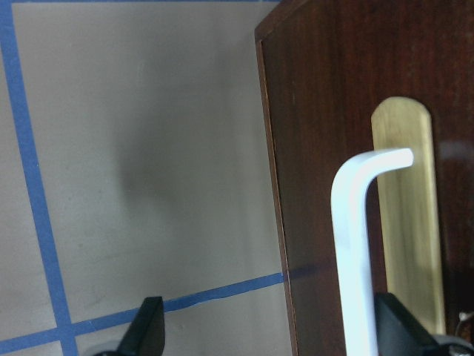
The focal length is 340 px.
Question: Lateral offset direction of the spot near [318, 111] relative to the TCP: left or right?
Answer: Right.

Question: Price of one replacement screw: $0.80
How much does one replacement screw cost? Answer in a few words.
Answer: $0.80 per screw

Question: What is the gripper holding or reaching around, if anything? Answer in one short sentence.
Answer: The gripper's fingers are around a white handle.

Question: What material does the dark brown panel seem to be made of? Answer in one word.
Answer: Wood

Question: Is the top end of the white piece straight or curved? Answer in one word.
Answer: Curved

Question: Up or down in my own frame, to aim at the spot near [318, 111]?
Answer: Up.

